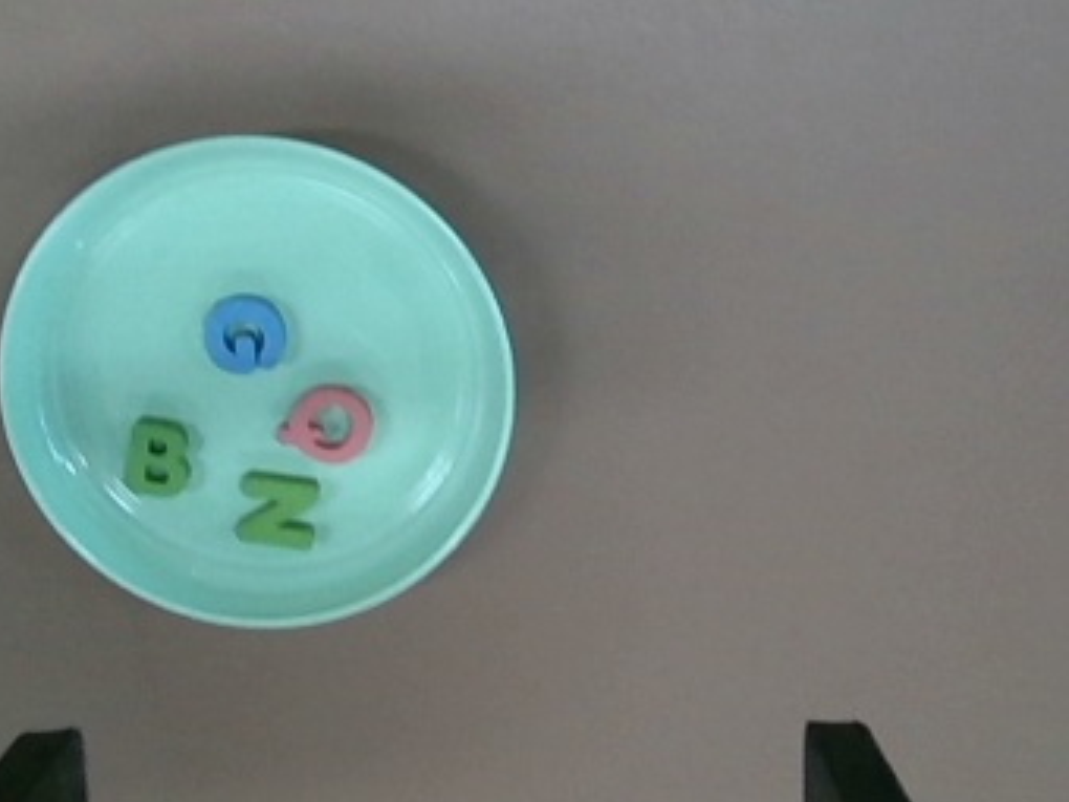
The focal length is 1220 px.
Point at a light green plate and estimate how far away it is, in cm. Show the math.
Position in the image: (199, 526)
Endpoints: (1, 383), (514, 383)
Size in the image = 514 − 1 = 513 px
True size ≈ 19.9 cm
Depth = focal length × true size / size in the image = 1220 × 19.9 / 513 = 47.3 cm
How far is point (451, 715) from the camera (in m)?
0.53
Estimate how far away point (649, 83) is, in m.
0.47
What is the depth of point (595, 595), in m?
0.52
